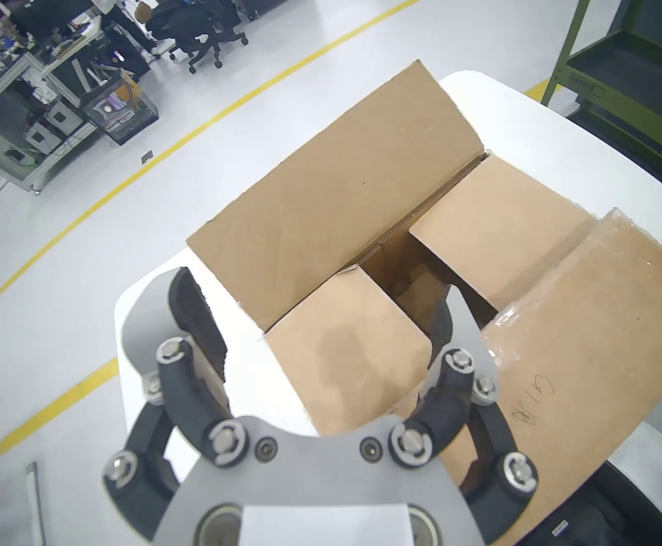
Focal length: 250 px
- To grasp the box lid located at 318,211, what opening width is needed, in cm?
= 12.0
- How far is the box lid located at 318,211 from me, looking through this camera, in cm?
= 25.4
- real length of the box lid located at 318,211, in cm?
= 30.1
